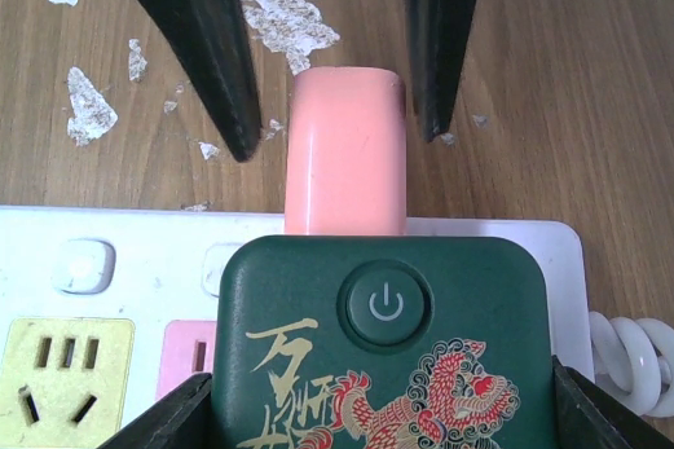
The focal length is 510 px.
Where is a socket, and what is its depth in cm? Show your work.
Position in the image: (60, 394)
Edge pixels: (0, 376), (125, 392)
Span in pixels = √((125 - 0)² + (392 - 376)²) = 126 px
Physical span ≈ 3.3 cm
Depth = focal length · physical span / span in pixels = 510 · 3.3 / 126 = 13.4 cm
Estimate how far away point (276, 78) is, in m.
0.197
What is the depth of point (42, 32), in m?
0.200
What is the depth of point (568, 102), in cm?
20.0
